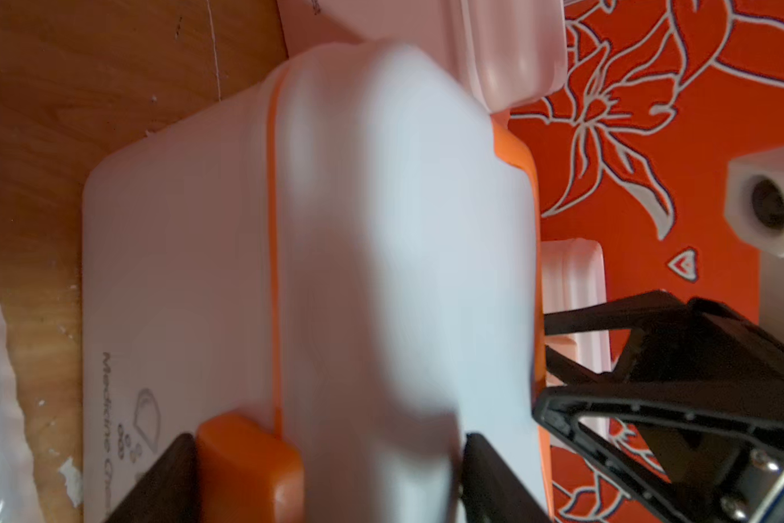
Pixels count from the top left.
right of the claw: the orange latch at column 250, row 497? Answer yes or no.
no

